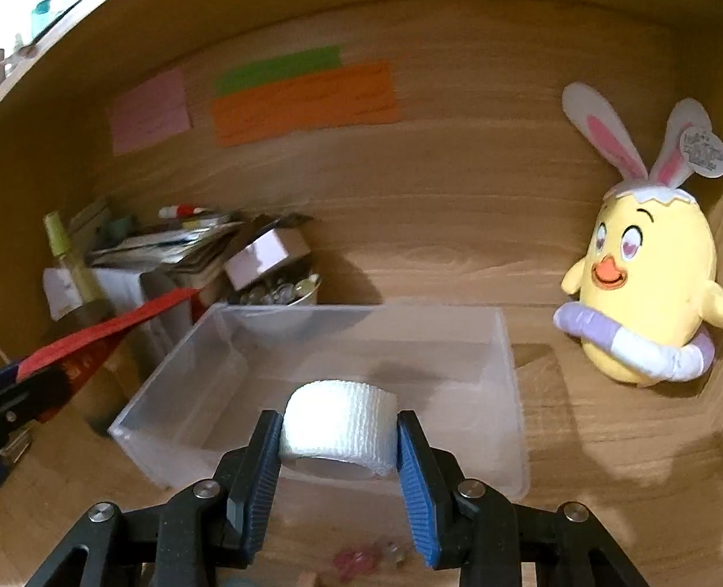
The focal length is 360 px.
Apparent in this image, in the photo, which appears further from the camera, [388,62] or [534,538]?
[388,62]

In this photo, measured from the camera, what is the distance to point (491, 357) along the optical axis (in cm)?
27.0

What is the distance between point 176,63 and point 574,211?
19.06 inches

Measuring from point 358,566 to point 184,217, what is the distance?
418mm

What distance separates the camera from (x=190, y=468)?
0.614 ft

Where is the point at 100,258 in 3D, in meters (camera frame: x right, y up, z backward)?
(-0.309, 0.051, -0.343)

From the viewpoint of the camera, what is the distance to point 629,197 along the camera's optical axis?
0.759 ft

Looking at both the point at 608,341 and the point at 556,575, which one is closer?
the point at 556,575

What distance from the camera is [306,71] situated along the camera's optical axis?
1.041 ft

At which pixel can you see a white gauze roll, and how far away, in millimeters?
[339,426], 97 millimeters

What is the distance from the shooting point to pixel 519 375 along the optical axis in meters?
0.302

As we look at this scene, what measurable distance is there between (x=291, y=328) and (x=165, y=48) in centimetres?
36.5

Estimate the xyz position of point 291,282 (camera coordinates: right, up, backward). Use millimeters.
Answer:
(-75, 12, -378)

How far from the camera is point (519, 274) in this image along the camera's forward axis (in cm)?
38.0

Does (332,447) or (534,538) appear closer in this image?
(534,538)

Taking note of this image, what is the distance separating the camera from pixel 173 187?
1.342 ft

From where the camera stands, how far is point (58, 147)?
1.174 feet

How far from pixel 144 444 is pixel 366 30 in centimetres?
40.0
